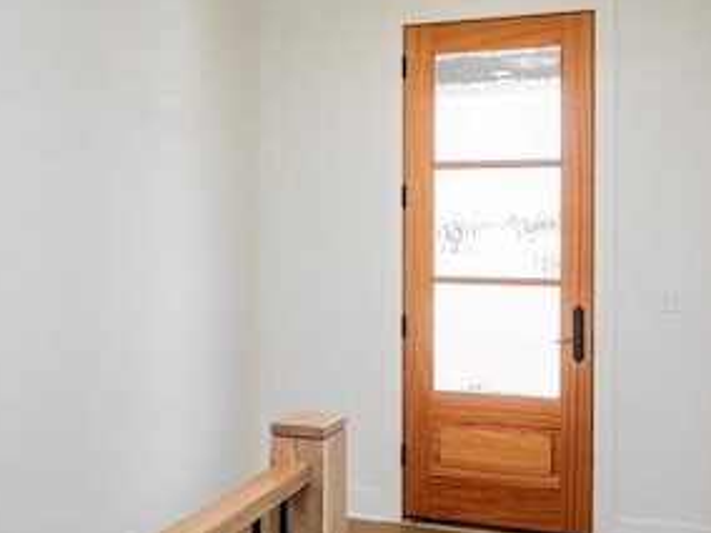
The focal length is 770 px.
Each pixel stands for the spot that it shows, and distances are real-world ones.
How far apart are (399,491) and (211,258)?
145cm

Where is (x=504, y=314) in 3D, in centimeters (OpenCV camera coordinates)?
(71, 22, 359)

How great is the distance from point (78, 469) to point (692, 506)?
8.22 ft

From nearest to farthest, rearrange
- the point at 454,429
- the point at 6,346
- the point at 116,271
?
the point at 6,346, the point at 116,271, the point at 454,429

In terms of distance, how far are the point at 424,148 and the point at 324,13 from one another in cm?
88

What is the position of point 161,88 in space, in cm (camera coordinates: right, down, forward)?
(-80, -74, 328)

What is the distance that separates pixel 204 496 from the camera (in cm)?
365

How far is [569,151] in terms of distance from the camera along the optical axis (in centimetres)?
343

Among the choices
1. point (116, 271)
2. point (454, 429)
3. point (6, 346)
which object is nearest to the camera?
point (6, 346)

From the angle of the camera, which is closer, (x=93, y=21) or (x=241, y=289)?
(x=93, y=21)

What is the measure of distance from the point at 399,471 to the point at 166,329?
1330mm

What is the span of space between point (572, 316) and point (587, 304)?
0.29 feet

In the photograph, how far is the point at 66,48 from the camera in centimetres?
276

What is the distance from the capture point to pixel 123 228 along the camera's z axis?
10.1 ft

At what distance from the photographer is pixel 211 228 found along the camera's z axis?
366 cm

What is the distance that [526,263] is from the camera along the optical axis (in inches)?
139

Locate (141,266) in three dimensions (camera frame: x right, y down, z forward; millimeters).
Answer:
(-850, -3, 3200)

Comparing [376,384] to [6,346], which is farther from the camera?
[376,384]

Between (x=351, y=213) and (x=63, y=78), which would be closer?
(x=63, y=78)

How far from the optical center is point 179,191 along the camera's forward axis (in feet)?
11.2

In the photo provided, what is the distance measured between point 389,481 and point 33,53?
246cm

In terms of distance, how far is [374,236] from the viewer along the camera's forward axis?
12.5 feet

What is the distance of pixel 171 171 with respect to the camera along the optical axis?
3.36 metres
